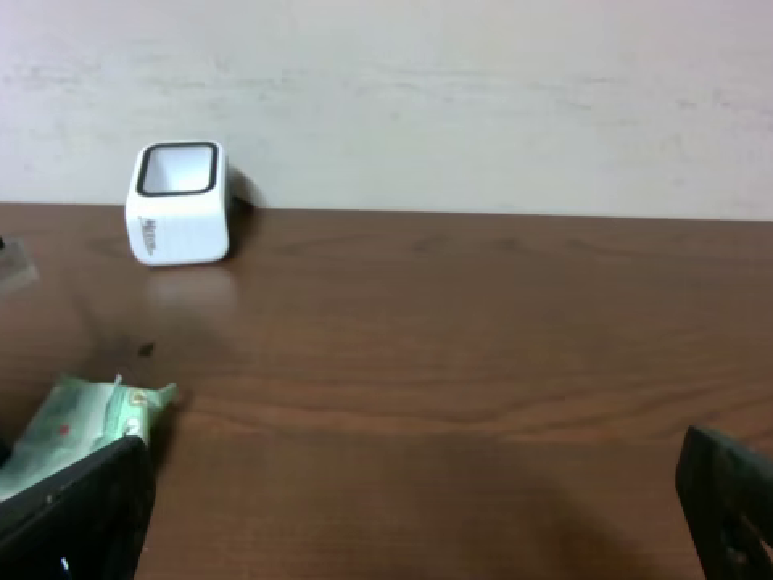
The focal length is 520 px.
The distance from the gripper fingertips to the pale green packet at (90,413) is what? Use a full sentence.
From the fingertips, the distance to the pale green packet at (90,413) comes to 10.7 in.

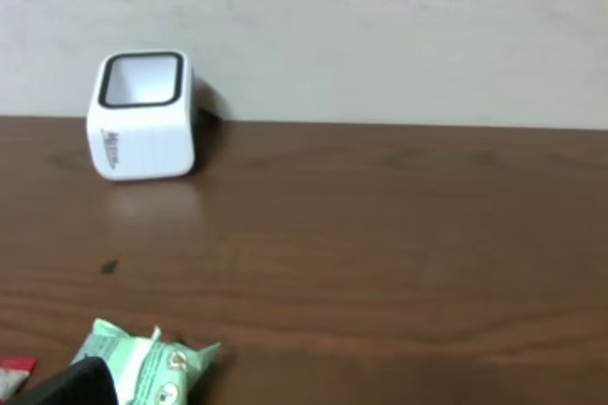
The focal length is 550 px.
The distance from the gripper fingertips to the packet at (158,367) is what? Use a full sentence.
From the fingertips, the distance to the packet at (158,367) comes to 8.5 in.

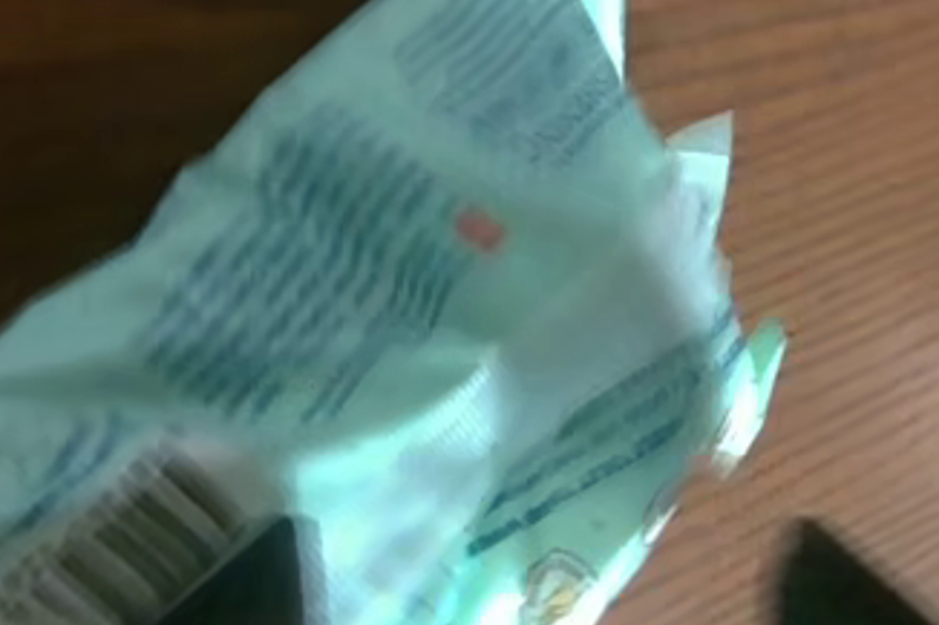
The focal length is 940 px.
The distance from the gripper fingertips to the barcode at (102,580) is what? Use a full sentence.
From the fingertips, the distance to the barcode at (102,580) comes to 1.6 in.

